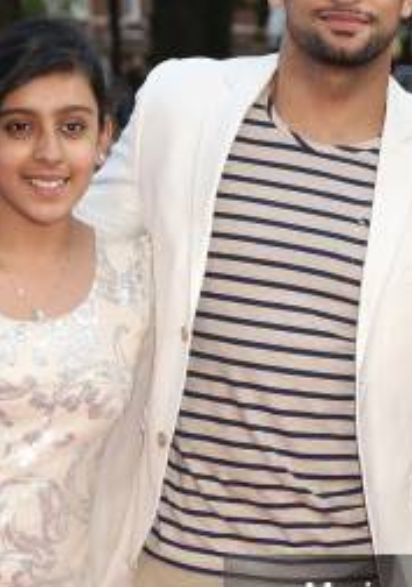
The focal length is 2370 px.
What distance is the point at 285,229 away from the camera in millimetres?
3735

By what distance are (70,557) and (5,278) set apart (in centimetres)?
43

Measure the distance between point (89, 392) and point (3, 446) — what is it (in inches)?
5.9

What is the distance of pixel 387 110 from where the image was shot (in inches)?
150

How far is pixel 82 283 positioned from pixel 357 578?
0.64m

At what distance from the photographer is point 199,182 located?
377 cm

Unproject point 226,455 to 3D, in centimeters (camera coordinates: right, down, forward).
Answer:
(3, 25, 366)

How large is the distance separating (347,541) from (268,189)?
57 cm

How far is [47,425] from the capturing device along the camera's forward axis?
11.4ft

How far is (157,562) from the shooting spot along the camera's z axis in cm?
374

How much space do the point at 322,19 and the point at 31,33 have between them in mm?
486

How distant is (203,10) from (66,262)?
16868 mm

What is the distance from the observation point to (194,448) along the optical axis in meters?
3.69

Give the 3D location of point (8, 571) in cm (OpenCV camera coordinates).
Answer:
(-29, 41, 346)

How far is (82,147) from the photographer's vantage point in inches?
138

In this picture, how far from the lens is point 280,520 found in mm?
3653

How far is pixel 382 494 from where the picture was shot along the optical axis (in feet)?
12.0

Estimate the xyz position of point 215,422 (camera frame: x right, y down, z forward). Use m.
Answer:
(0.01, 0.20, 3.69)
